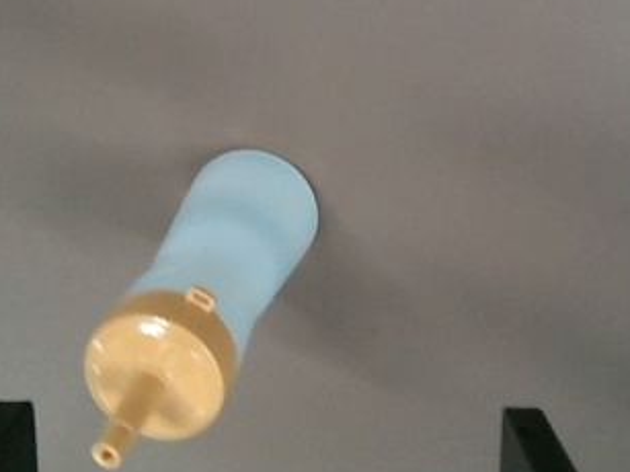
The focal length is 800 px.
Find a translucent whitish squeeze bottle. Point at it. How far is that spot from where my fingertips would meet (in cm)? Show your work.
Where the fingertips would meet: at (275, 423), depth ≈ 16.4 cm
Translucent whitish squeeze bottle: at (165, 358), depth ≈ 27.3 cm
Forward = object depth - fingertip depth = 27.3 - 16.4 = 10.9 cm
Right of the fingertips ≈ -4.5 cm
Down from the fingertips ≈ 1.7 cm
Distance = sqrt(forward^2 + right^2 + down^2) = sqrt(10.9^2 + (-4.5)^2 + 1.7^2) = 11.9 cm
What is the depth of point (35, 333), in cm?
47.8
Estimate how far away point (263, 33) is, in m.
0.398
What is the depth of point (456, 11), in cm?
38.0
